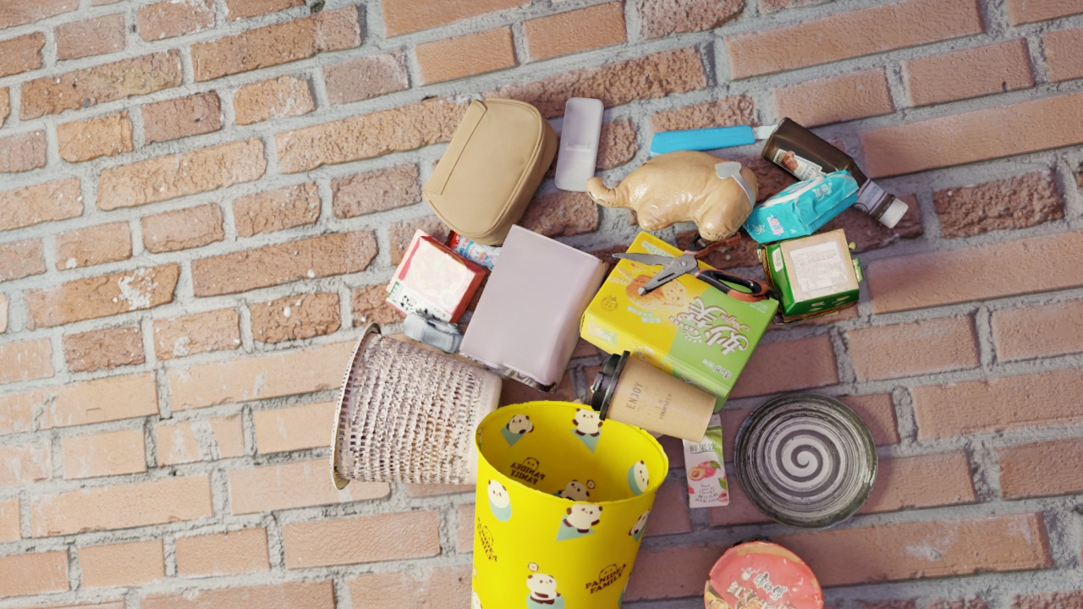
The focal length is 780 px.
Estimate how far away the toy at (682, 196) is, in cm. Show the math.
Opposite edges: (587, 181), (752, 210)
Physical size: about 22.6 cm
Size in pixels = sqrt((752 - 587)^2 + (210 - 181)^2) = 168 px
Distance from the camera = focal length * physical size / size in pixels = 780 * 22.6 / 168 = 104.9 cm
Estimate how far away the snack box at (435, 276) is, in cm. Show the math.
Opposite edges: (398, 264), (468, 305)
Physical size: about 11.7 cm
Size in pixels = sqrt((468 - 398)^2 + (305 - 264)^2) = 81 px
Distance from the camera = focal length * physical size / size in pixels = 780 * 11.7 / 81 = 112.7 cm
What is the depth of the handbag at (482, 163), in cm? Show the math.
Opposite edges: (529, 103), (455, 233)
Physical size: about 21.2 cm
Size in pixels = sqrt((529 - 455)^2 + (233 - 103)^2) = 150 px
Distance from the camera = focal length * physical size / size in pixels = 780 * 21.2 / 150 = 110.2 cm
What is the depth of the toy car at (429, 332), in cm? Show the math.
Opposite edges: (403, 320), (461, 342)
Physical size: about 8.6 cm
Size in pixels = sqrt((461 - 403)^2 + (342 - 320)^2) = 62 px
Distance from the camera = focal length * physical size / size in pixels = 780 * 8.6 / 62 = 108.2 cm
